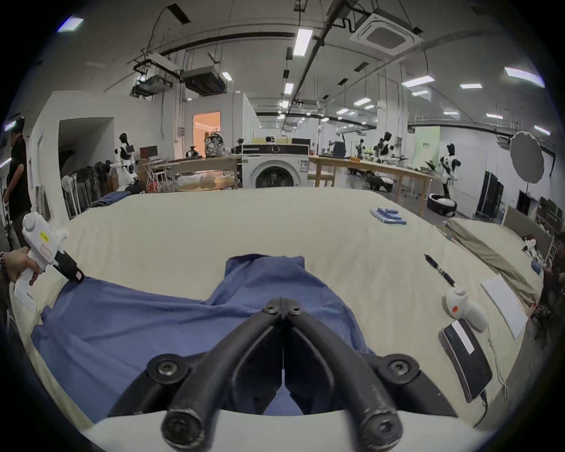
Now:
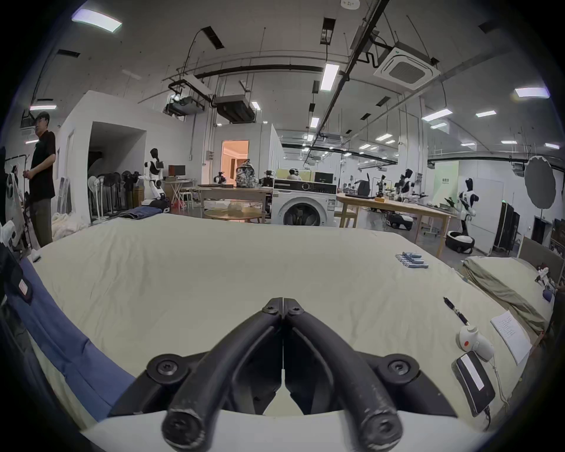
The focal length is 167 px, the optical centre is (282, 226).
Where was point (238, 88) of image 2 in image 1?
[206, 60]
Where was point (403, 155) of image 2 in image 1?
[382, 119]
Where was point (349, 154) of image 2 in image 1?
[326, 120]
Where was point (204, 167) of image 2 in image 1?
[177, 144]
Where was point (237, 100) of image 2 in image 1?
[206, 72]
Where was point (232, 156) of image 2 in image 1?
[204, 130]
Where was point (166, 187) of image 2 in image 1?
[139, 170]
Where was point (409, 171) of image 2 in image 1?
[388, 134]
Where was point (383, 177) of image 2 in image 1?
[362, 140]
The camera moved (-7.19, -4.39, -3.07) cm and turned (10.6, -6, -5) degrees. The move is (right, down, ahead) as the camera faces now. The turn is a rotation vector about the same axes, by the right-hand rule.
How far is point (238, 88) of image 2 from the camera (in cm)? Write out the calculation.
In image 1: (206, 60)
Lens distortion: too large to triangulate
Depth ≈ 569.7 cm
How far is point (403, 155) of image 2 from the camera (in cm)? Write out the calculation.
In image 1: (382, 119)
Lens distortion: too large to triangulate
Depth ≈ 514.1 cm
